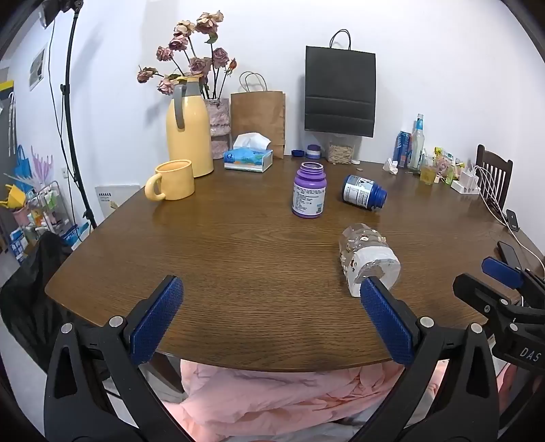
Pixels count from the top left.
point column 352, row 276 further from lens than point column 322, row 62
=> no
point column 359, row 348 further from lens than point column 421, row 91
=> no
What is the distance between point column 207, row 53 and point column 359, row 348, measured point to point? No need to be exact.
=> 99 centimetres
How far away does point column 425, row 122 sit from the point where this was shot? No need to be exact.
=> 69 centimetres
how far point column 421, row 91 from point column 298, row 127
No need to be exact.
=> 61 centimetres
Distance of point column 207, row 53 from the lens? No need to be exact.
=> 63 centimetres
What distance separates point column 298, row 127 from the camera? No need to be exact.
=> 79 centimetres
